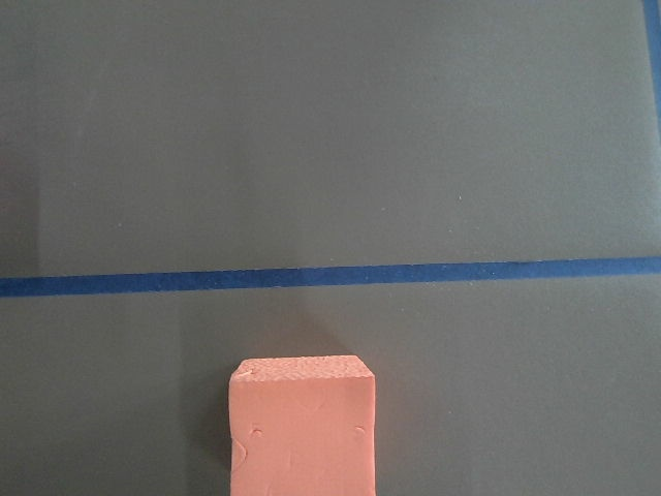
In this photo, of pixel column 258, row 448 and pixel column 328, row 142, the one closer to the camera is pixel column 258, row 448.
Relative to the camera, pixel column 189, row 308 sits at a depth of 25.0 centimetres.
The camera depth at pixel column 28, row 110 is 25.3 centimetres.
